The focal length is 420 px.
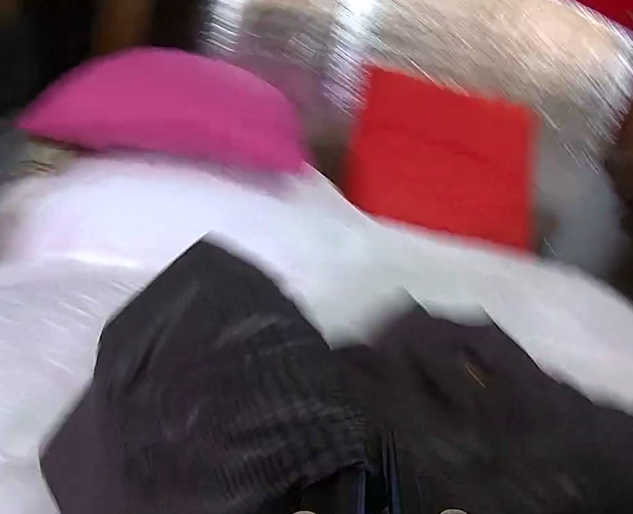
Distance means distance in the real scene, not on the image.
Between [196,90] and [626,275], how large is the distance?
1145mm

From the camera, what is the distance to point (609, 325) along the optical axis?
21.84 inches

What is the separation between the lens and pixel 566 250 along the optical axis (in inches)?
38.21

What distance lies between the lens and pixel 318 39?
0.807 metres

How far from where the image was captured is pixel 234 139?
47.2 centimetres

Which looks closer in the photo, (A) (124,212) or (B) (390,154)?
(A) (124,212)

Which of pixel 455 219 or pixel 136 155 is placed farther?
pixel 455 219

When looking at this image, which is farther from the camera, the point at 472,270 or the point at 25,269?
the point at 472,270

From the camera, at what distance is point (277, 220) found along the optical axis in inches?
20.26

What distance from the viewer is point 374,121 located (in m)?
0.778

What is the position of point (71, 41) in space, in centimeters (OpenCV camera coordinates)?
(-47.8, -43.7, 62.2)

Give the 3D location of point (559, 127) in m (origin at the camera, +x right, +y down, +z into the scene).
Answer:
(0.542, -0.326, 0.814)

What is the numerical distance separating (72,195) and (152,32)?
0.463 metres

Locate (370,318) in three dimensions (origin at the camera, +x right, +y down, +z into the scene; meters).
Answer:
(0.058, 0.065, 0.437)

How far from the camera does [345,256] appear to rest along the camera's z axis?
1.799 ft

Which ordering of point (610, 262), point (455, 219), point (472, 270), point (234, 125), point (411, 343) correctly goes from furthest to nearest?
1. point (610, 262)
2. point (455, 219)
3. point (472, 270)
4. point (234, 125)
5. point (411, 343)

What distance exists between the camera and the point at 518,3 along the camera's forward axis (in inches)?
27.62

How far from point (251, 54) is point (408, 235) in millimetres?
537

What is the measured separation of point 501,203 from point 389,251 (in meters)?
0.308

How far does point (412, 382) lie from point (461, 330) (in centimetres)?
11.6

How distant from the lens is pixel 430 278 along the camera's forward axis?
21.10 inches

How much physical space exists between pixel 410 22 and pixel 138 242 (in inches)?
27.28

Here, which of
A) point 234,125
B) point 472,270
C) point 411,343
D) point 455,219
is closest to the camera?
point 411,343
